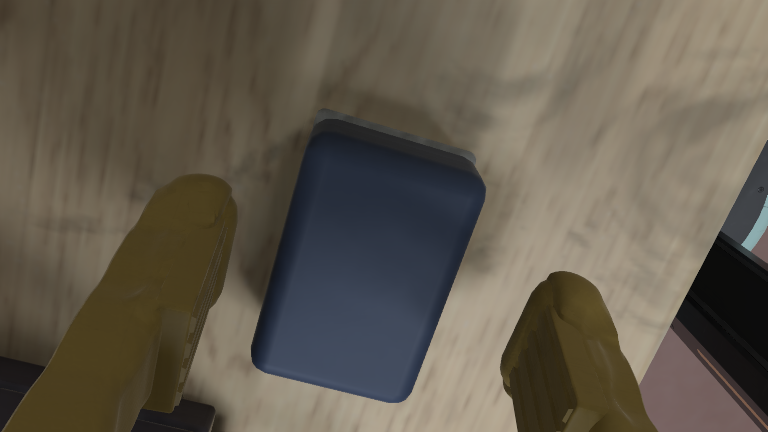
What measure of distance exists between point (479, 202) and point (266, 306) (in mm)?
52

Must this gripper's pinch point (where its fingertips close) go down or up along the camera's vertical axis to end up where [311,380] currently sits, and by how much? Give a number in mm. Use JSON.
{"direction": "down", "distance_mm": 23}

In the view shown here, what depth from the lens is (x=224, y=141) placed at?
153 millimetres

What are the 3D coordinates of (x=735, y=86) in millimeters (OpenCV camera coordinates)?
(84, -31, 152)

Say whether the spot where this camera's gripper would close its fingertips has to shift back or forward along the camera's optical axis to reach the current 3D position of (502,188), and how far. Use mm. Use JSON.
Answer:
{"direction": "forward", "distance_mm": 24}

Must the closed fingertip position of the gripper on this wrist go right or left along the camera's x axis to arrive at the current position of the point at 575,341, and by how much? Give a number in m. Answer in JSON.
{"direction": "right", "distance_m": 0.037}

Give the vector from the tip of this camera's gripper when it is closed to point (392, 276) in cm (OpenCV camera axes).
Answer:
(0.3, -0.2, 0.2)

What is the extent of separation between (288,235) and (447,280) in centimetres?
3.6

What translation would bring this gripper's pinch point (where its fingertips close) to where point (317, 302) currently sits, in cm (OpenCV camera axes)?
(-1.3, 0.4, 0.4)

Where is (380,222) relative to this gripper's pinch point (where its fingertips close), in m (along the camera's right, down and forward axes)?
(0.001, -0.014, -0.002)

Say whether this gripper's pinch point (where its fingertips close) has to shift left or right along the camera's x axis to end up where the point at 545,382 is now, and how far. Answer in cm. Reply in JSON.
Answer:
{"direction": "right", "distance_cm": 3.1}

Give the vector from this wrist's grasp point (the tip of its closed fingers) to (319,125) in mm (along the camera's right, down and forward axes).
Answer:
(-13, -35, 3)

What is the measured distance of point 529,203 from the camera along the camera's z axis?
16.1 cm

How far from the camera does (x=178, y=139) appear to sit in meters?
0.153

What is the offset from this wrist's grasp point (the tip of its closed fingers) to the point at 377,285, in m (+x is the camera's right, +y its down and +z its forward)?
(0.000, 0.000, 0.003)

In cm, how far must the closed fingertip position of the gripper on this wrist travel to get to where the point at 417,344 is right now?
1.9

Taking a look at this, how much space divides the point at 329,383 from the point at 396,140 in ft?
0.190

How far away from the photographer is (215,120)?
15.2 centimetres

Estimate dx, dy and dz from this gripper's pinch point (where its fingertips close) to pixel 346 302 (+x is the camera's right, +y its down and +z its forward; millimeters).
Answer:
(-7, 4, 4)

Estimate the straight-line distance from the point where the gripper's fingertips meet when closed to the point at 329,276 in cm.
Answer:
1.1
